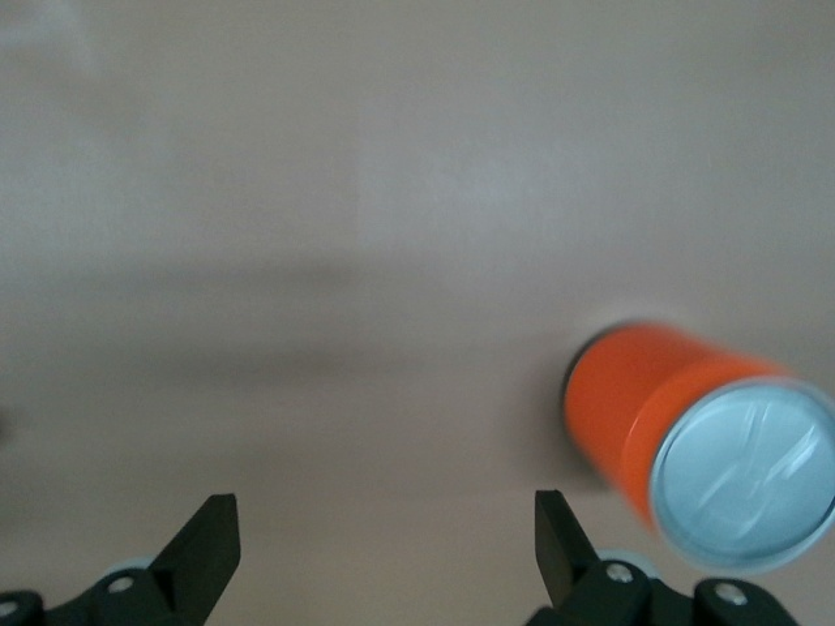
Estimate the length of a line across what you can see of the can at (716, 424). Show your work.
Real size ~ 17.2 cm
Opposite edges: (638, 513), (773, 362)
Size in the image = sqrt((773 - 638)**2 + (513 - 362)**2) = 203 px
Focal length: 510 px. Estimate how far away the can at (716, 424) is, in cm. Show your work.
Depth = focal length * real size / size in the image = 510 * 17.2 / 203 = 43.2 cm
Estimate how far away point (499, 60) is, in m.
0.535
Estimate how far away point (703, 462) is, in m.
0.405
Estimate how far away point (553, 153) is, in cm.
55.5
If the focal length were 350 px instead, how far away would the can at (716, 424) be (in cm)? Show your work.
Depth = focal length * real size / size in the image = 350 * 17.2 / 203 = 29.7 cm
